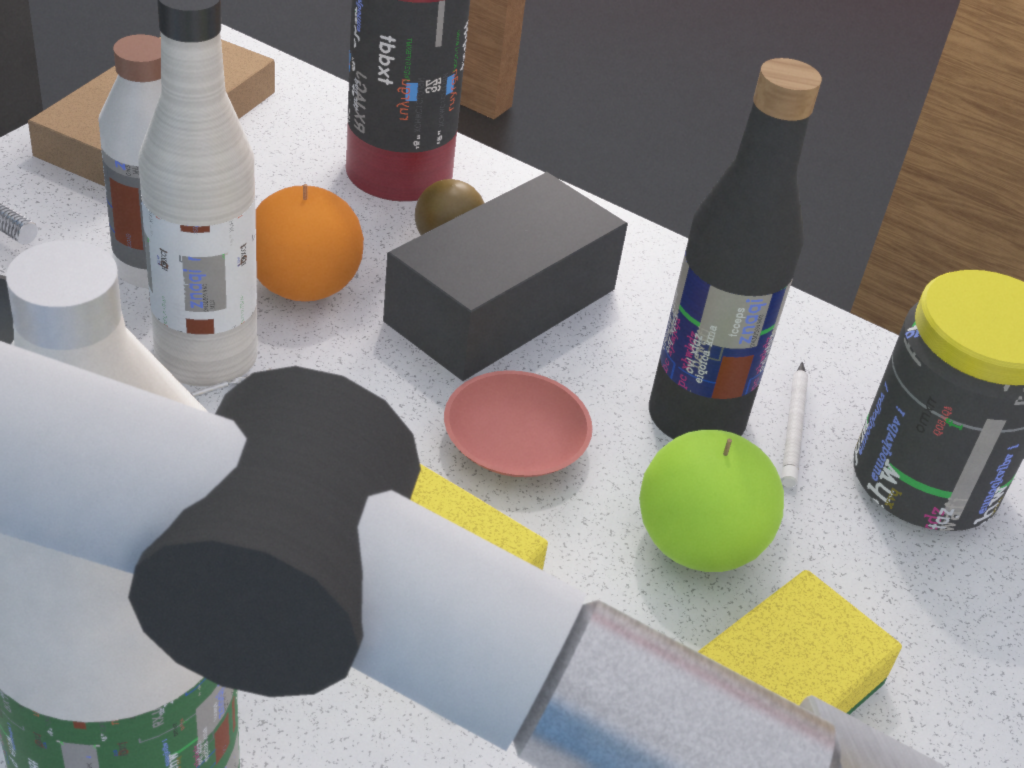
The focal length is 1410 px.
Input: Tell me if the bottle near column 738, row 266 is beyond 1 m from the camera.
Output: no
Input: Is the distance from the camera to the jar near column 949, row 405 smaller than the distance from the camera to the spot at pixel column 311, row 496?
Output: no
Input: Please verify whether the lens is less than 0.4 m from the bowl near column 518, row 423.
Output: no
